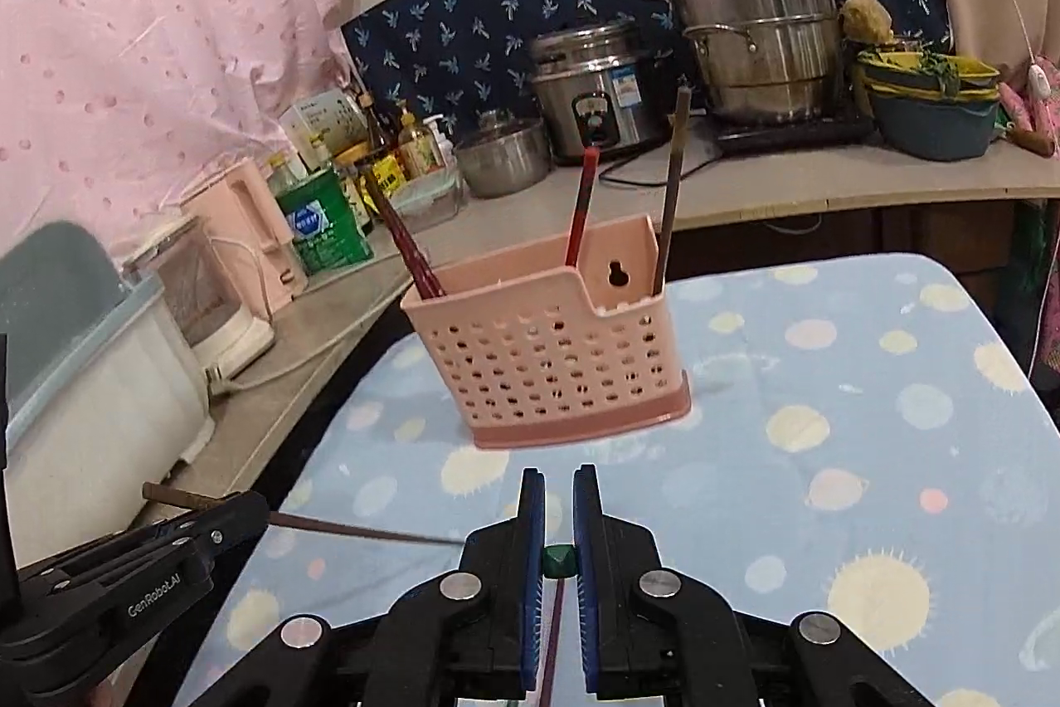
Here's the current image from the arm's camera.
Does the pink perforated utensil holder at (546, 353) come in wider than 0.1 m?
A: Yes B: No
A

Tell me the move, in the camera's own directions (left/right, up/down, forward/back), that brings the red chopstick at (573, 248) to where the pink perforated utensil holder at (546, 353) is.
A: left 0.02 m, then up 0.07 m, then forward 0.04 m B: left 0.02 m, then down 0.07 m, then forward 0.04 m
B

